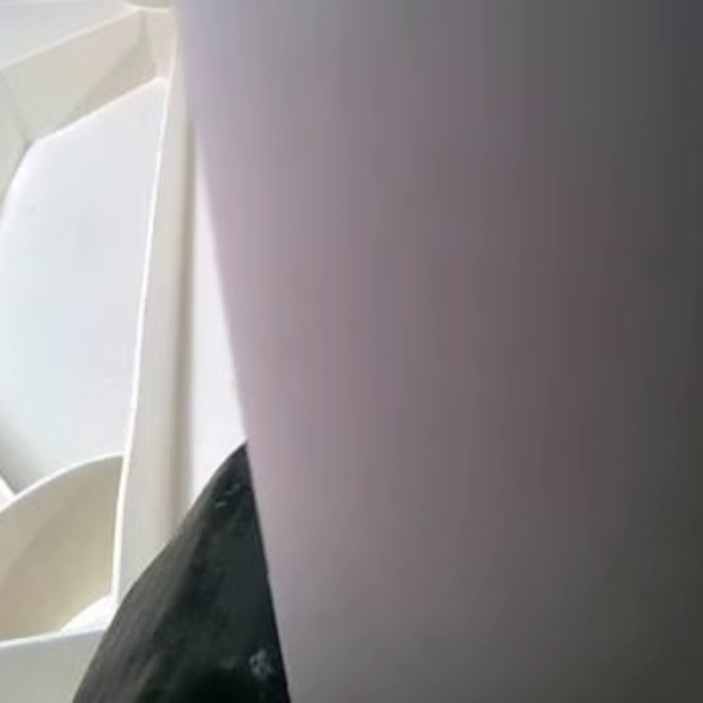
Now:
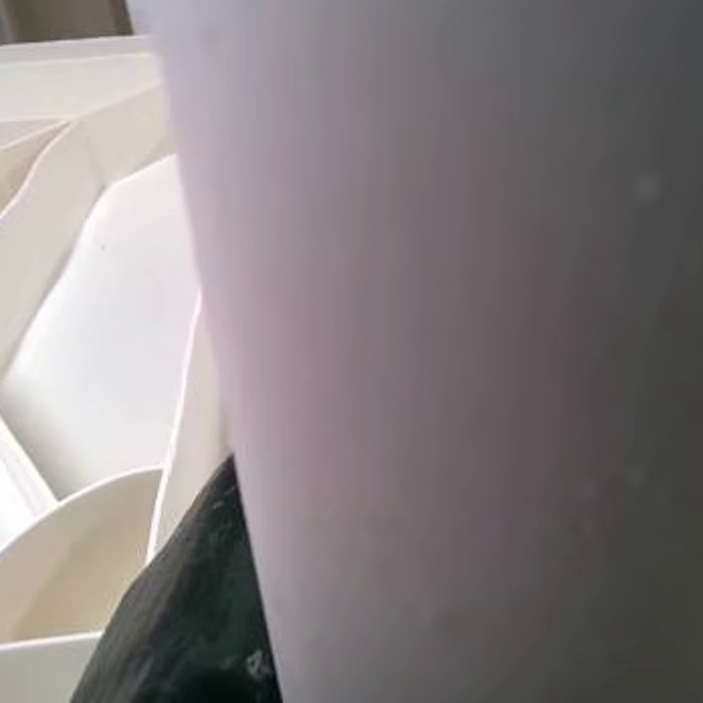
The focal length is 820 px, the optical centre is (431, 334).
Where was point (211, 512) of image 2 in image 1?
on the gripper
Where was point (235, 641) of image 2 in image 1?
on the gripper
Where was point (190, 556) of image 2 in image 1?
on the gripper
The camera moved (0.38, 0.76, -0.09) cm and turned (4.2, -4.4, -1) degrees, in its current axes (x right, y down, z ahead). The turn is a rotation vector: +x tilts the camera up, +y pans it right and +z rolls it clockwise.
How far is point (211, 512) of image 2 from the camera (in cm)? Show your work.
Match in image 1: it moves with the camera, so can't triangulate
Depth by eye ≈ 7.0 cm
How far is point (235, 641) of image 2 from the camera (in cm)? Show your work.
Match in image 1: it moves with the camera, so can't triangulate
Depth by eye ≈ 6.1 cm
